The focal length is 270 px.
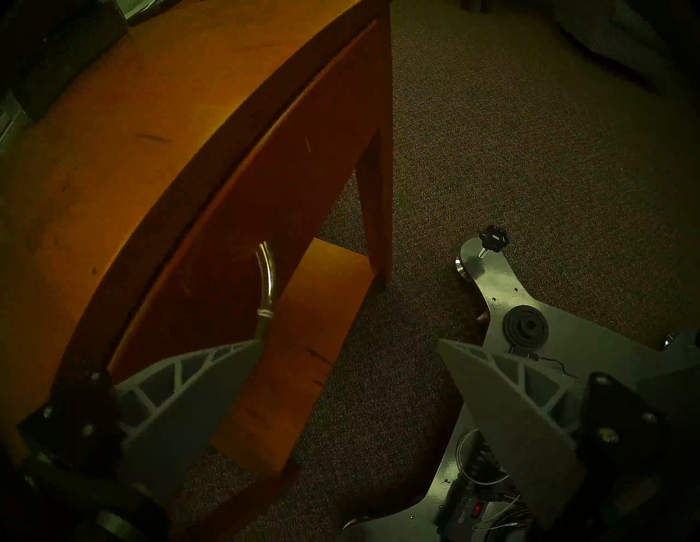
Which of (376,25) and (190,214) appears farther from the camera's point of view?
(376,25)

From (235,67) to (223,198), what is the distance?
2.77 inches

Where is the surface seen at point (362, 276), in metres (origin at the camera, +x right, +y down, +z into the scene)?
(0.030, 0.010, 0.599)

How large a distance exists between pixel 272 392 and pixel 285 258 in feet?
1.466

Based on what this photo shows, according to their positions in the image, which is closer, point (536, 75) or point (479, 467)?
point (479, 467)

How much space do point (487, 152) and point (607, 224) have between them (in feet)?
1.476

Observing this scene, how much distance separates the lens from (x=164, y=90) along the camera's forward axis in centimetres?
12.0

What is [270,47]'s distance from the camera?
12.0cm

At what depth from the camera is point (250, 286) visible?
0.152m

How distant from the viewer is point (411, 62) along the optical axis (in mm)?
1112

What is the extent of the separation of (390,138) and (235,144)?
0.801ft

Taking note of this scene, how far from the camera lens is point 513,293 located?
1.854ft

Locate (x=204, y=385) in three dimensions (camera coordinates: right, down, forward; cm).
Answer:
(-4.3, 3.4, 7.4)

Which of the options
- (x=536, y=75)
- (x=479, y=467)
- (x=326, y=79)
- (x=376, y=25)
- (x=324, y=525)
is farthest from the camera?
(x=536, y=75)

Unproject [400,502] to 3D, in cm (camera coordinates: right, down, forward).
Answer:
(11.1, 49.8, 50.6)

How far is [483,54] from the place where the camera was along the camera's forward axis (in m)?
1.098

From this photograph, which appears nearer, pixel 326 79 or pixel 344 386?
pixel 326 79

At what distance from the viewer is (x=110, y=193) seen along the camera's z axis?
0.091 metres

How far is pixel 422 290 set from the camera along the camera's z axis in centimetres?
68.6

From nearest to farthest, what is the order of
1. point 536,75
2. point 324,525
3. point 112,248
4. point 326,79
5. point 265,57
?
point 112,248, point 265,57, point 326,79, point 324,525, point 536,75

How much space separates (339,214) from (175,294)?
2.395 feet

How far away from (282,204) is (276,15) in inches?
5.06

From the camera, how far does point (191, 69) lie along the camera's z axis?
0.411ft
